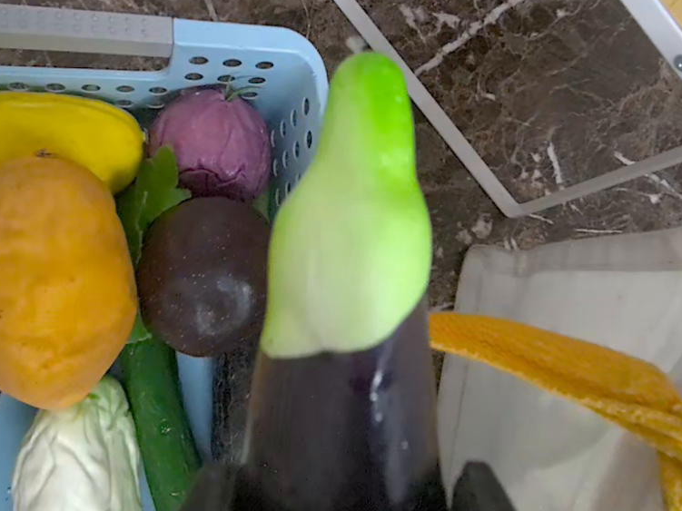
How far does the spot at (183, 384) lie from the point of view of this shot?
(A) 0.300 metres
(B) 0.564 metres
A

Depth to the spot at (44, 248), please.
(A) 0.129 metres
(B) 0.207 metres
B

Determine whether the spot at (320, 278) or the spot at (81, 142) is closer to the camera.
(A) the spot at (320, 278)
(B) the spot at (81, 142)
A

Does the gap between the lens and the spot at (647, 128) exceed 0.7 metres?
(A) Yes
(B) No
B

